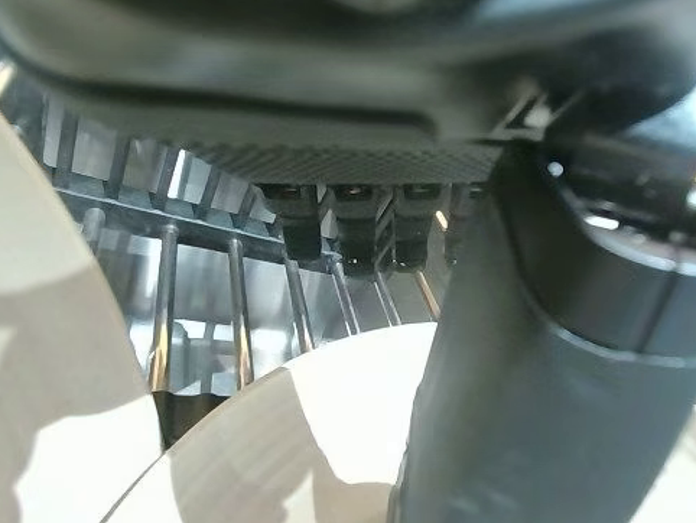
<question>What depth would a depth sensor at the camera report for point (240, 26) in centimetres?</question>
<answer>4.9</answer>
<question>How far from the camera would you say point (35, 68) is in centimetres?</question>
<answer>5.7</answer>
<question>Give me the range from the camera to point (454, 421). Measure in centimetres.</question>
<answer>6.0</answer>
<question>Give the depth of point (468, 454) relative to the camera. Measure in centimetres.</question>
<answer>5.8</answer>
